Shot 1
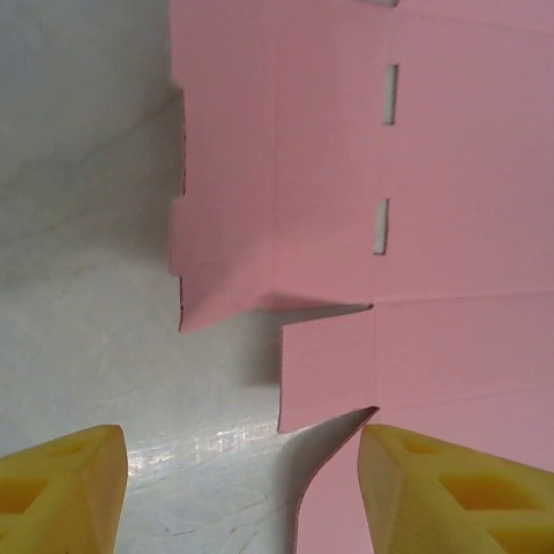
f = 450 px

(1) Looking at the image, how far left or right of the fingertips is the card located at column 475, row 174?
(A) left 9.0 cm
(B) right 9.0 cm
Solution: B
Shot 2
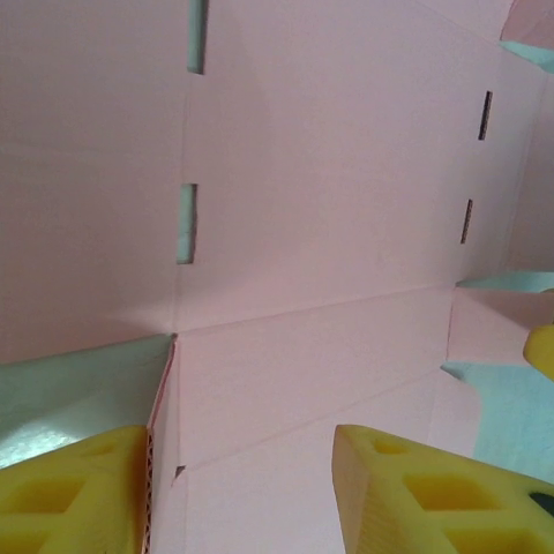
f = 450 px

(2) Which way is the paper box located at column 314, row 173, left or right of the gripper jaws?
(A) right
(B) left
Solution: A
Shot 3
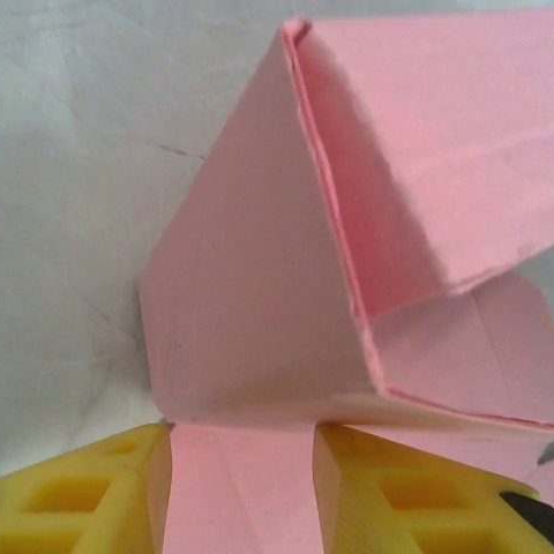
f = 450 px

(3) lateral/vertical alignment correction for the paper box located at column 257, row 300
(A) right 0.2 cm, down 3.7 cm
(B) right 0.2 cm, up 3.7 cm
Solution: B
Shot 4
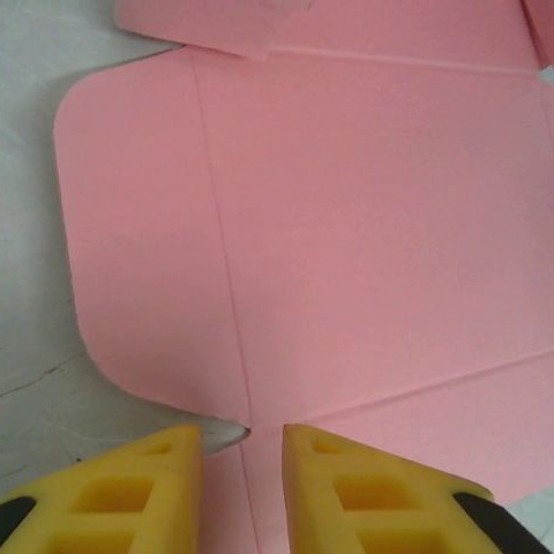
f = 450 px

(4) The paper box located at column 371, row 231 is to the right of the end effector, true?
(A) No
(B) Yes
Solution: B
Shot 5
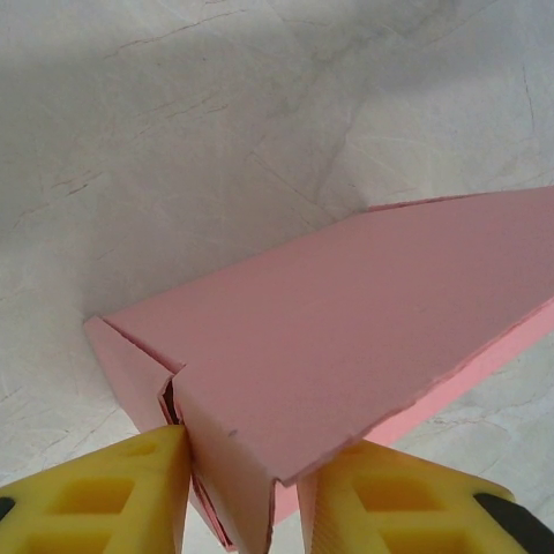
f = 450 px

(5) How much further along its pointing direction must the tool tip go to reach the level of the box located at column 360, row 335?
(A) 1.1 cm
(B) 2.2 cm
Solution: A
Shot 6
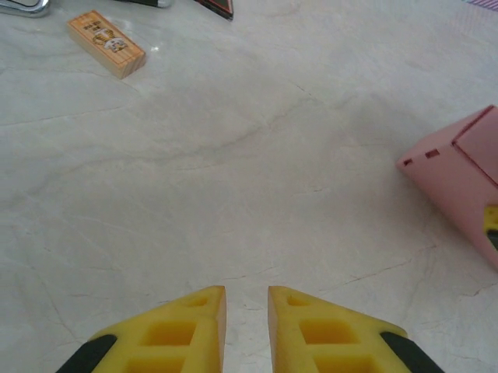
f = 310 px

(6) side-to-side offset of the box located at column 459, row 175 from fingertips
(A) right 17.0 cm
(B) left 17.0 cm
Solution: A
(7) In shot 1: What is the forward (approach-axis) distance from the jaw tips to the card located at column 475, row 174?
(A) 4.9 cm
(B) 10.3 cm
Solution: B
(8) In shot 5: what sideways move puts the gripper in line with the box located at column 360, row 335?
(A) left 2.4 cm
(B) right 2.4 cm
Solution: B
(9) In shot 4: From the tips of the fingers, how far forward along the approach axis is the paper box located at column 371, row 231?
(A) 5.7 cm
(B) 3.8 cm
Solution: A
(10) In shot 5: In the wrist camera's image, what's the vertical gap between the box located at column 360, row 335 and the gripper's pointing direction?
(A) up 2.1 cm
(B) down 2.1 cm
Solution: A
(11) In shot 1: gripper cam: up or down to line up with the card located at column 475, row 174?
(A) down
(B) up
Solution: B
